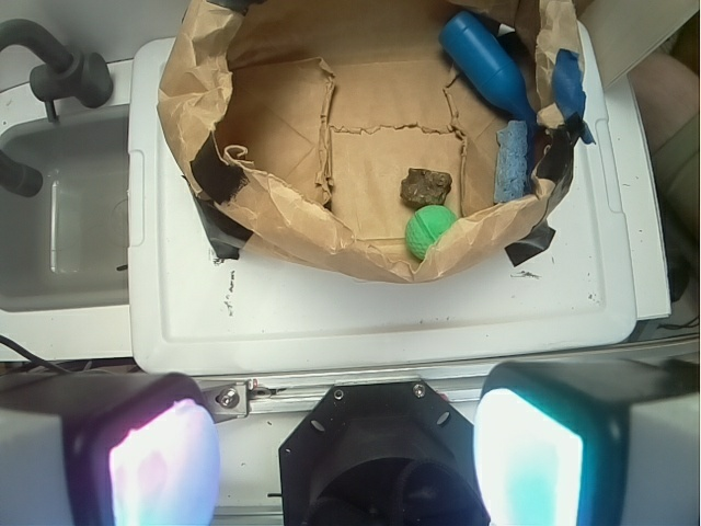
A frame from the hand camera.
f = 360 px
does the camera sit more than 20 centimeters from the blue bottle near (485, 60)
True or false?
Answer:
True
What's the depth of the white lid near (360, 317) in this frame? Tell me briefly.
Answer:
That's 28.6 centimeters.
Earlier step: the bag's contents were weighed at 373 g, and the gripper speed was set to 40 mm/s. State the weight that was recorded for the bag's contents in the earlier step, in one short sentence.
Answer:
The bag's contents weighed 373 g.
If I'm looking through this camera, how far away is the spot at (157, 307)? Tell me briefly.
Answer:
The spot at (157, 307) sits about 29.2 centimeters away.
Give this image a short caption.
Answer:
Paper bag of objects beside a sink
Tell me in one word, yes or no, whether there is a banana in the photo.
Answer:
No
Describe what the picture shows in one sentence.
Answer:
A robot's wrist camera looks down at an open brown paper bag on a white plastic surface beside a grey sink, with a blue bottle, a green ball, a blue sponge-like block and a dark brown lump inside the bag.
